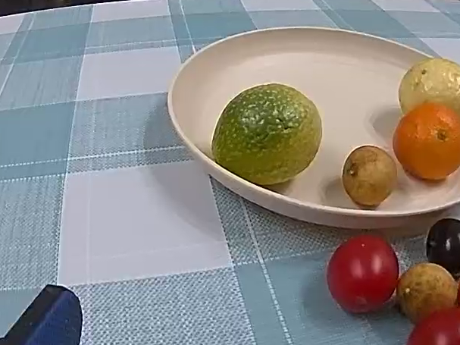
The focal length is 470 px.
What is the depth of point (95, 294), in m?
0.186
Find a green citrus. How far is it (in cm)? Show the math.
Position in the image: (267, 133)
Opposite edges: (249, 182), (288, 85)
Apparent span = √((288 - 249)² + (182 - 85)²) = 105 px
Physical span ≈ 5.1 cm
Depth = focal length · physical span / apparent span = 470 · 5.1 / 105 = 22.8 cm
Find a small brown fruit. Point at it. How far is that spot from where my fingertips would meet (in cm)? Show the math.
Where the fingertips would meet: at (274, 277), depth ≈ 13.1 cm
Small brown fruit: at (369, 175), depth ≈ 22.4 cm
Ahead = object depth - fingertip depth = 22.4 - 13.1 = 9.3 cm
Right of the fingertips ≈ 4.6 cm
Down from the fingertips ≈ -2.5 cm
Straight-line distance = √(ahead² + right² + down²) = √(9.3² + 4.6² + (-2.5)²) = 10.7 cm
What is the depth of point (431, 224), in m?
0.218
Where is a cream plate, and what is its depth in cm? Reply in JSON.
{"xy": [333, 39], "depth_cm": 36.5}
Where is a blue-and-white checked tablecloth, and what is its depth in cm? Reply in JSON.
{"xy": [136, 211], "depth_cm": 22.9}
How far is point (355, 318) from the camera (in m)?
0.188
